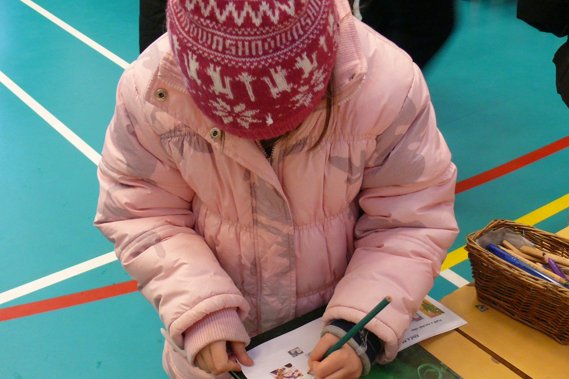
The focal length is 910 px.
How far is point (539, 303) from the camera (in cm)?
122.3
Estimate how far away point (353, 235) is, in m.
1.33
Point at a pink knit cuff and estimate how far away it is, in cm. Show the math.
Pixel: (214, 331)
Opposite edges: (185, 344), (240, 320)
Size in pixels = sqrt((240 - 185)**2 + (344 - 320)**2) = 60 px
Actual size ~ 8.1 cm
Distance = focal length * actual size / size in pixels = 910 * 8.1 / 60 = 122.8 cm
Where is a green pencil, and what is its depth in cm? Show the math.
Pixel: (358, 326)
Opposite edges: (322, 359), (390, 297)
Size in pixels = sqrt((390 - 322)**2 + (359 - 297)**2) = 92 px
Actual size ~ 11.6 cm
Distance = focal length * actual size / size in pixels = 910 * 11.6 / 92 = 114.7 cm
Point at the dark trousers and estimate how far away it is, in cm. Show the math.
Pixel: (410, 18)
Opposite edges: (360, 1), (451, 31)
Size in pixels = sqrt((451 - 360)**2 + (31 - 1)**2) = 96 px
Actual size ~ 21.6 cm
Distance = focal length * actual size / size in pixels = 910 * 21.6 / 96 = 204.8 cm
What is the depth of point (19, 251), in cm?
221.3
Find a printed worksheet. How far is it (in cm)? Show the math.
Pixel: (298, 345)
Opposite edges: (247, 377), (455, 313)
Size in pixels = sqrt((455 - 247)**2 + (377 - 313)**2) = 218 px
Actual size ~ 28.8 cm
Distance = focal length * actual size / size in pixels = 910 * 28.8 / 218 = 120.2 cm
